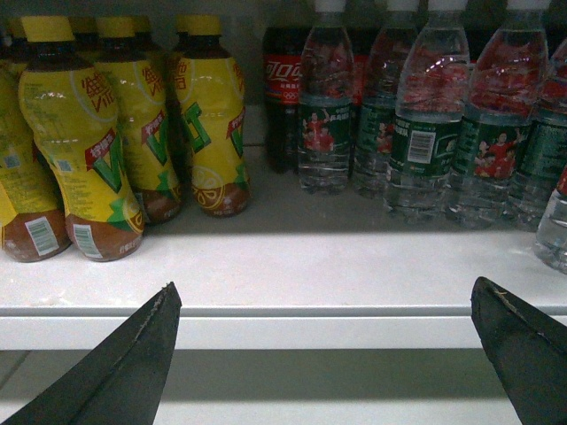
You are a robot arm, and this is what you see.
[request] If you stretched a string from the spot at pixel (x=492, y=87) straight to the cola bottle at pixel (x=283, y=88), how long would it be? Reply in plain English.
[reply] About 235 mm.
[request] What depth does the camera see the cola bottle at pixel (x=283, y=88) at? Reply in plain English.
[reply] The cola bottle at pixel (x=283, y=88) sits about 446 mm away.
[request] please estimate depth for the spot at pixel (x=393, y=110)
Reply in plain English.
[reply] About 391 mm from the camera.
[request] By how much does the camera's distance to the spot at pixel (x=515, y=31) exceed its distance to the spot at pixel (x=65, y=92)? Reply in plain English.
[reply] 50 mm farther.
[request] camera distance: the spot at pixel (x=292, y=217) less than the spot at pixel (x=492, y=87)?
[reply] no
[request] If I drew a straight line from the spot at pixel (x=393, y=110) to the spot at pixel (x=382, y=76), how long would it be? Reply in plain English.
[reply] Looks like 38 mm.
